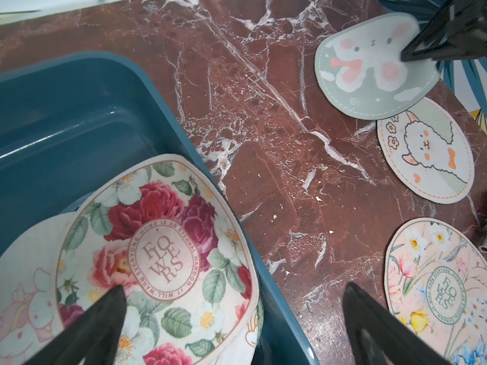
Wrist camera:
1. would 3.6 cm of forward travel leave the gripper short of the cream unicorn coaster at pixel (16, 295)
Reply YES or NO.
YES
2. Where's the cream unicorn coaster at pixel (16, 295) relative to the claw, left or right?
Left for the cream unicorn coaster at pixel (16, 295).
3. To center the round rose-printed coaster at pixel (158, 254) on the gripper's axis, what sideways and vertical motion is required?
It's 6.7 cm to the left and 6.4 cm down.
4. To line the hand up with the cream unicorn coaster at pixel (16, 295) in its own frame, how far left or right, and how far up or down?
To line the gripper up with the cream unicorn coaster at pixel (16, 295) in its own frame, it should move 17.1 cm to the left and 7.3 cm down.
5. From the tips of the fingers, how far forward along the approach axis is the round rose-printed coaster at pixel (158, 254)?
Around 7.9 cm forward.
